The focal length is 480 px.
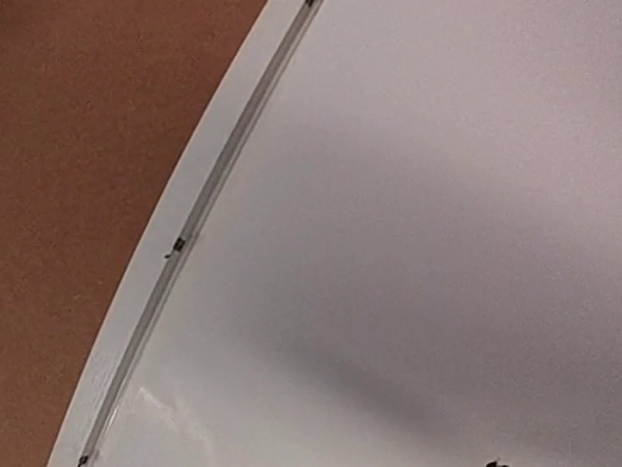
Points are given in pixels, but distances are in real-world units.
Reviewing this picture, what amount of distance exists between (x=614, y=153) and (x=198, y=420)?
180 mm

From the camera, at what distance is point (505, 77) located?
158 millimetres

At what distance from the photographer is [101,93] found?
0.667 ft

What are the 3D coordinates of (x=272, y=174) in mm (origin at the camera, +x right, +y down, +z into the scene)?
(-14, -22, 175)

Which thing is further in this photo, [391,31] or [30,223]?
[30,223]

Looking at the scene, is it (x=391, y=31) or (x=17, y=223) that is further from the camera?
(x=17, y=223)

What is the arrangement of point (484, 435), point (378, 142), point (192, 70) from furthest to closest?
point (192, 70)
point (378, 142)
point (484, 435)

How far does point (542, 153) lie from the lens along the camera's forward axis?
0.151 meters

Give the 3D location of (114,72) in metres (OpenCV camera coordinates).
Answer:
(-0.091, -0.077, 0.203)

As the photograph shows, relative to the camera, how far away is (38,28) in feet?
0.745

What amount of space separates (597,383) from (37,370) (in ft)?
0.753

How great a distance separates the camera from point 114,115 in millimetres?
198

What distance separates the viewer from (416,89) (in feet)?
0.544

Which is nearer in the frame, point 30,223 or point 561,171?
point 561,171

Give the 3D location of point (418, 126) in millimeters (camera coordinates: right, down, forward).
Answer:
(38, -38, 164)

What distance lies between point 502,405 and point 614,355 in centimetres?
4.3

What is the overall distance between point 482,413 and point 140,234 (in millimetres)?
144

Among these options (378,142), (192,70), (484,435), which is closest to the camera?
(484,435)

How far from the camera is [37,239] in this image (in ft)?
0.657

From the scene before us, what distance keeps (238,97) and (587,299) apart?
14.3 centimetres

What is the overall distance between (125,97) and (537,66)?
0.171 m

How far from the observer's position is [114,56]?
20.5cm

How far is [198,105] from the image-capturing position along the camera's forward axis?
0.613ft
